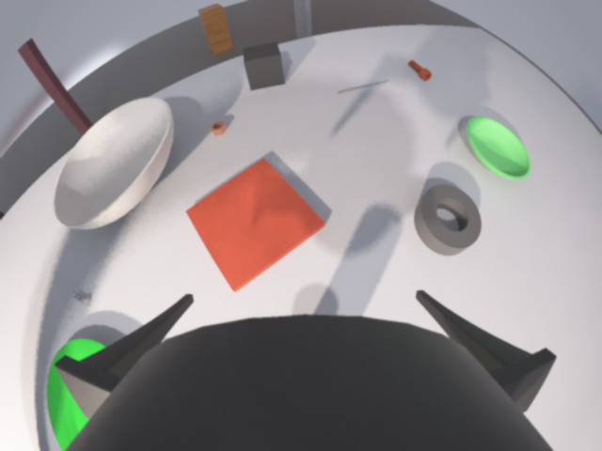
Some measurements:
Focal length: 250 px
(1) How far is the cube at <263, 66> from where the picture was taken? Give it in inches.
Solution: 10.5 in
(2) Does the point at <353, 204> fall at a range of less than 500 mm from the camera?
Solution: Yes
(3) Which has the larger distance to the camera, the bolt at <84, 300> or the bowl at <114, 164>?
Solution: The bowl
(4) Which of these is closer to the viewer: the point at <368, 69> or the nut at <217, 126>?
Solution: The nut at <217, 126>
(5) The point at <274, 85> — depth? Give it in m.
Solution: 0.297 m
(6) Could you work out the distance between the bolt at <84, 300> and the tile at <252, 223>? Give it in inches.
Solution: 7.8 in
